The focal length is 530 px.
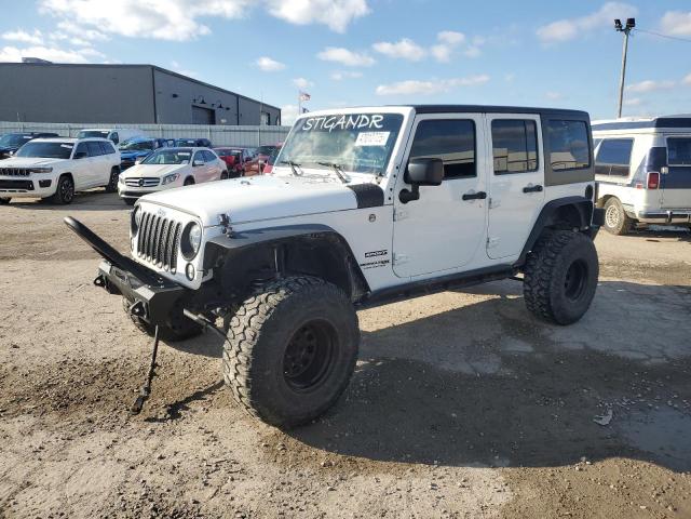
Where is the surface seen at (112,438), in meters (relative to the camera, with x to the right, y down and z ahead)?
(-1.41, 1.09, 3.22)

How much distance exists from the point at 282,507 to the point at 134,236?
7.65 feet

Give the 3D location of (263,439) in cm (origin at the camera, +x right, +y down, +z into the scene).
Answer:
(-50, 111, 326)

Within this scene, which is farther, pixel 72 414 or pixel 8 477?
pixel 72 414

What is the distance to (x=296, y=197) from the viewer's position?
3.47m

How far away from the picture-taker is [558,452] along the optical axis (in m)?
3.17

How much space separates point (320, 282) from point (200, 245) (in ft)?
2.50

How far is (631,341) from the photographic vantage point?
4.97 meters

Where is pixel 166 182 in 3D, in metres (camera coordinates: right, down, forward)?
(-4.45, -1.92, 13.19)

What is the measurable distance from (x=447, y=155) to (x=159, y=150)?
480 inches

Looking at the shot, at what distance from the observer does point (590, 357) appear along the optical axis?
15.0 ft

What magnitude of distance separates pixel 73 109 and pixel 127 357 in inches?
1827

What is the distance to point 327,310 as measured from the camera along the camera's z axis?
3279 mm

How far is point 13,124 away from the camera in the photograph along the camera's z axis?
114 ft

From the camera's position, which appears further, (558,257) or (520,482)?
(558,257)

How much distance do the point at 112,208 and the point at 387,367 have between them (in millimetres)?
11257

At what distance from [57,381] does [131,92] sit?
44.8 meters

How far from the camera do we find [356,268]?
12.4ft

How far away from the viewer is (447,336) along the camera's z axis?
5008mm

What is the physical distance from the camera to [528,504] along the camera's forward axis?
8.91ft

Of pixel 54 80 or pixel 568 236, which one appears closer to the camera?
pixel 568 236

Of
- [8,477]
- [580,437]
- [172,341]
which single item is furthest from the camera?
[172,341]

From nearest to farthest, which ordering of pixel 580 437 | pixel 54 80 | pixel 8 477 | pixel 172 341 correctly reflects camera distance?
pixel 8 477
pixel 580 437
pixel 172 341
pixel 54 80
